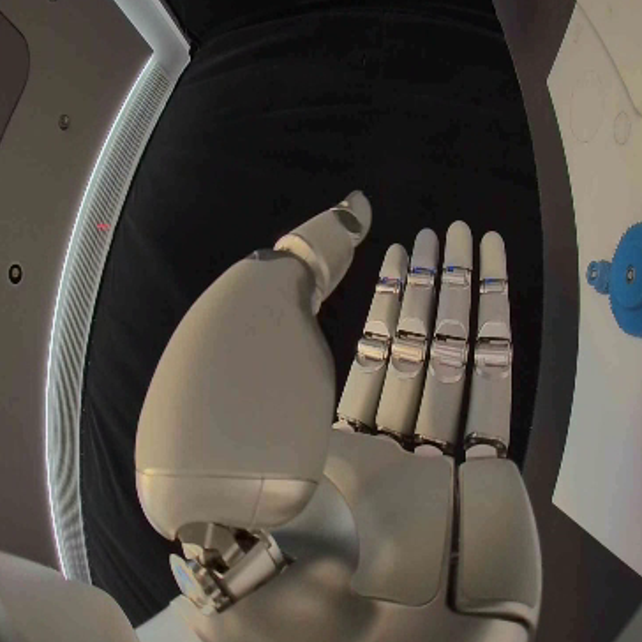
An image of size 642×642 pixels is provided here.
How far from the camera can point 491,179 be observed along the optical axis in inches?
21.36

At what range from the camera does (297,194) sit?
68.9 centimetres

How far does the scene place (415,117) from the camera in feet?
2.054

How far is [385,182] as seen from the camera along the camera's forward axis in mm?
626

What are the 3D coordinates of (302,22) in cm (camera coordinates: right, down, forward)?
(-10.1, -116.1, 80.9)

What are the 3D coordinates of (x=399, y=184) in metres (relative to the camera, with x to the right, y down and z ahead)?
(0.223, -0.308, 0.616)

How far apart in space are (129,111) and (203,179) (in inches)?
26.94

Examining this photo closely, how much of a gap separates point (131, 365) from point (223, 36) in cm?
151.3

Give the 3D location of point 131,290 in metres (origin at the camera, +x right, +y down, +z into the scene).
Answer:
(-0.791, -0.085, 0.825)

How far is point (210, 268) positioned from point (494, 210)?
0.869m

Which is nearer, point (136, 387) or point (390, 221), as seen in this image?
point (390, 221)

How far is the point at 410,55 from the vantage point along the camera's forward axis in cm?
65.4

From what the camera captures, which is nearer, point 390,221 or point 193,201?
point 390,221

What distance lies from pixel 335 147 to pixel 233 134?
1.416 feet

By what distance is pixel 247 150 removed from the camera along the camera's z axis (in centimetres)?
76.3

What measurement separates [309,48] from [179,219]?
2.630 ft

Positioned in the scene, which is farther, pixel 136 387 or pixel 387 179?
pixel 136 387

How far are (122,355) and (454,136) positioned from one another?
1.370 meters

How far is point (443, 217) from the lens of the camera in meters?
0.571

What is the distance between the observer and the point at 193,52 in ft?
3.312

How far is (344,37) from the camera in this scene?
73.4cm
